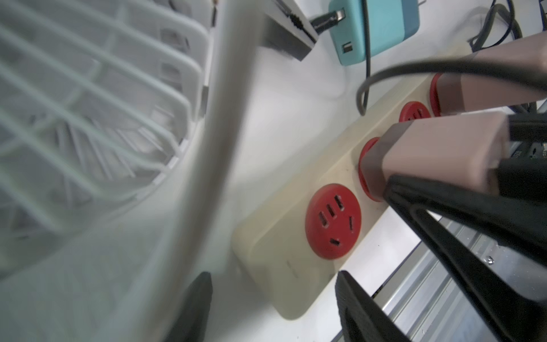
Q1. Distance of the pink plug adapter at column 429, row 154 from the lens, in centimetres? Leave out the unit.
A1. 8.0

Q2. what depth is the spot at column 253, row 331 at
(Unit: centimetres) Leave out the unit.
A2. 11.4

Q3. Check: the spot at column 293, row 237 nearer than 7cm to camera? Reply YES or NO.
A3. NO

